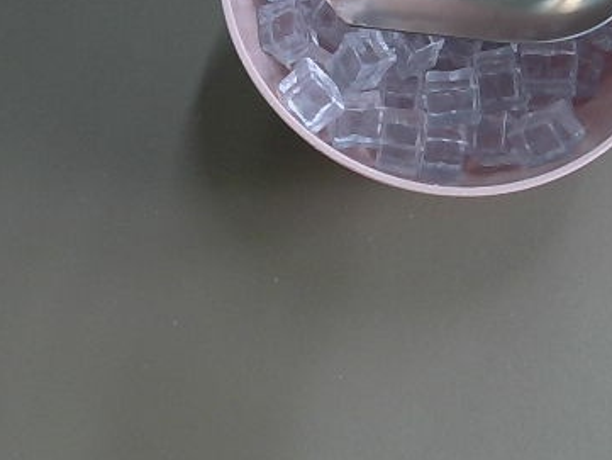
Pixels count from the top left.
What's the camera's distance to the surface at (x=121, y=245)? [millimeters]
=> Estimated at 401 mm.
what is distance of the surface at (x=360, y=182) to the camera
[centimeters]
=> 40.2 cm or so.
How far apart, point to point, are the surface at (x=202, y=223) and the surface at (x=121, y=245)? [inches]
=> That's roughly 1.6 in.
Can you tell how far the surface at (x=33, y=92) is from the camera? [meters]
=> 0.410 m from the camera.
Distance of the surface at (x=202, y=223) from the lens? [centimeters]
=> Roughly 40.1 cm.
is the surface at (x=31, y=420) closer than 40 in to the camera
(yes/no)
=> yes
